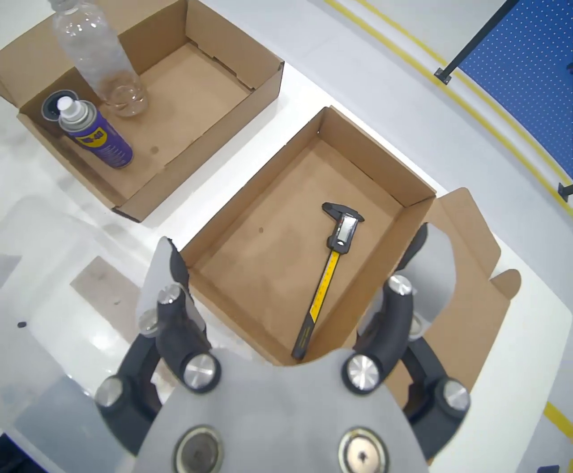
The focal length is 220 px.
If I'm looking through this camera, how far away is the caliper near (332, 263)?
I'd estimate 12.8 inches.
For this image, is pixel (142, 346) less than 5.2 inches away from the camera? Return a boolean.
true
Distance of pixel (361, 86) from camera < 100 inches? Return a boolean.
true
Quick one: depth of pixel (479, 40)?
Close to 53.5 inches.
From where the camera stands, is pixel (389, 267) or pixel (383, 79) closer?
The nearer one is pixel (389, 267).
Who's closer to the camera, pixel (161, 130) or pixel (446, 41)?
Pixel (161, 130).
